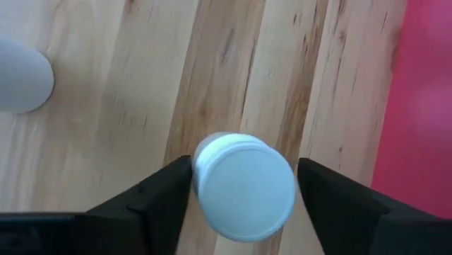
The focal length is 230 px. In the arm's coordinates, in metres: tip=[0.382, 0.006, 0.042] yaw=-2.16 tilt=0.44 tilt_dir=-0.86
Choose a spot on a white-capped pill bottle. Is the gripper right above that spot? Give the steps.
White-capped pill bottle: pixel (243, 185)
Spot straight below the gripper: (248, 169)
Gap right in the image ≈ -0.008 m
Gap up in the image ≈ -0.003 m
Image right, in the arm's axes = (cos(yaw), sin(yaw)) = (cos(-2.16), sin(-2.16)) = (-0.556, -0.831)
Image up, in the arm's axes = (-sin(yaw), cos(yaw)) = (0.831, -0.556)
Move = gap right · image right + gap up · image up = -0.008 · (-0.556, -0.831) + (-0.003) · (0.831, -0.556) = (0.002, 0.008) m
Target = tip + move = (0.382, 0.006) + (0.002, 0.008) = (0.384, 0.014) m
Distance to move = √(0.002² + 0.008²) = 0.008 m
Lined up (within 0.02 m)? 0.008 < 0.02, so yes
